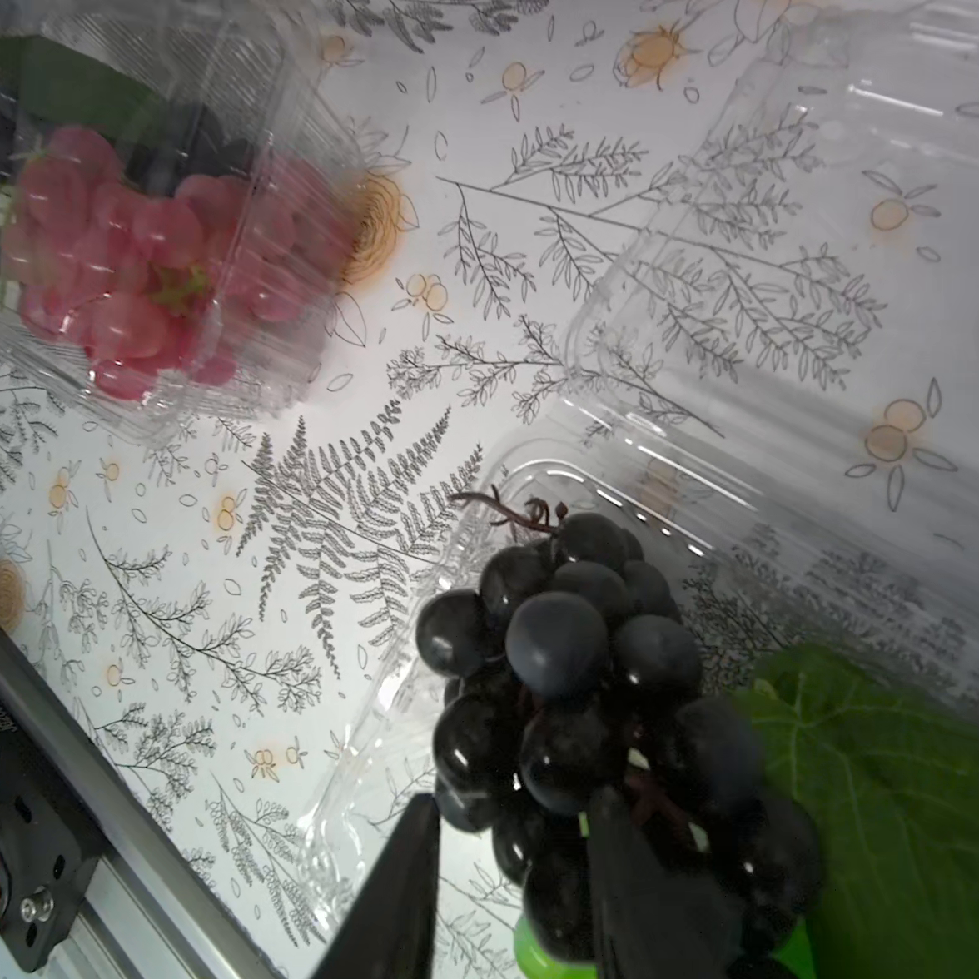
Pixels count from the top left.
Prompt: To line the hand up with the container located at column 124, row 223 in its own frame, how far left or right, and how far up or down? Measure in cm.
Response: Left by 11.8 cm / up by 8.3 cm.

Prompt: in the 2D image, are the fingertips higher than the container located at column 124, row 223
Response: No.

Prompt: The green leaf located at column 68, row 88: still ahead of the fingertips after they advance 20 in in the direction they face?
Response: No.

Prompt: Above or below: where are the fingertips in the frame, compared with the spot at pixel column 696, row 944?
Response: Above.

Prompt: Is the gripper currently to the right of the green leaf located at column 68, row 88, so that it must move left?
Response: Yes.

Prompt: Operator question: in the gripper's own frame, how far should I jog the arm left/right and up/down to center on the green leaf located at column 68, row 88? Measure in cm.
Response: Left by 15.7 cm / up by 12.2 cm.

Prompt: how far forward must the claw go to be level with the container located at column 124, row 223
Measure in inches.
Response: 4.9 in.

